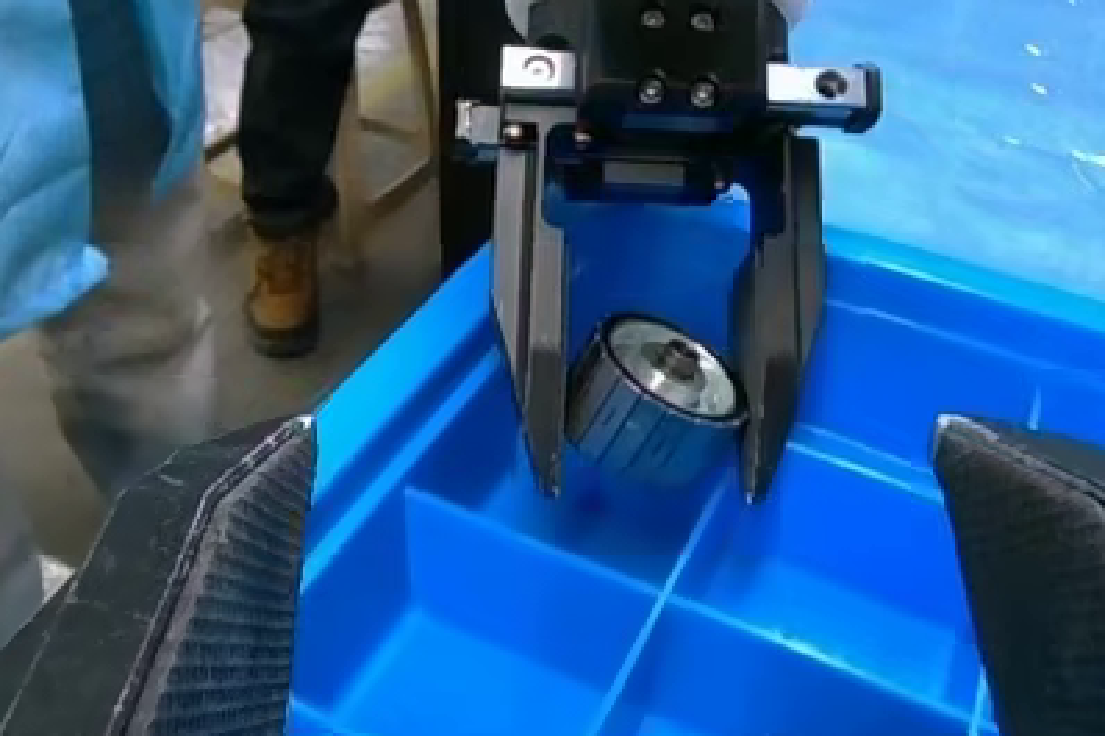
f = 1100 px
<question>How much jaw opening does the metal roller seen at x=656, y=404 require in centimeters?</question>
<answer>3.5</answer>
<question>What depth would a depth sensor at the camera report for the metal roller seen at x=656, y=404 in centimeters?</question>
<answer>21.6</answer>
